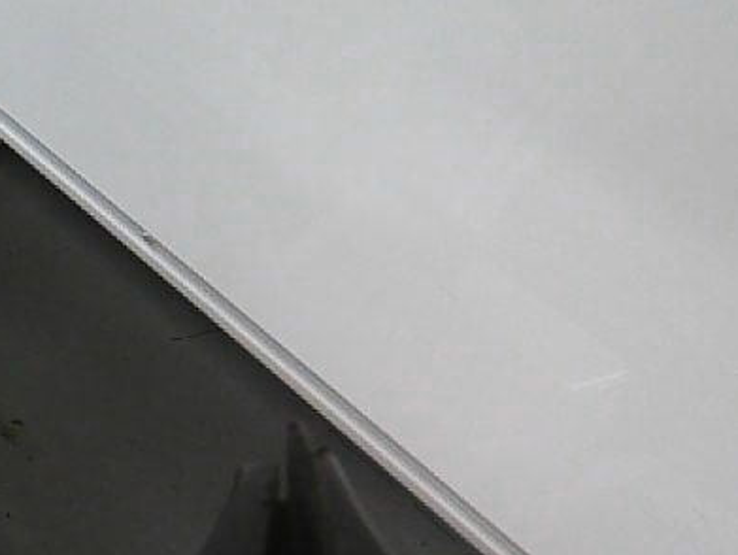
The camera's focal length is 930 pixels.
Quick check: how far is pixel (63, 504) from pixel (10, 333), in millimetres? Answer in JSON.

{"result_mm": 254}

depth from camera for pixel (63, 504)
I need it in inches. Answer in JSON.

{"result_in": 44.9}

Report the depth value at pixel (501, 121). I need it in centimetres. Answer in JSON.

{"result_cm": 39.2}

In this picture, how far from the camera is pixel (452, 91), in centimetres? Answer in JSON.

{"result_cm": 39.8}

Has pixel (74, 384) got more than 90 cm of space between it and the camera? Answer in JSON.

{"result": true}

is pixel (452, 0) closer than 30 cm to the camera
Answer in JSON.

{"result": false}

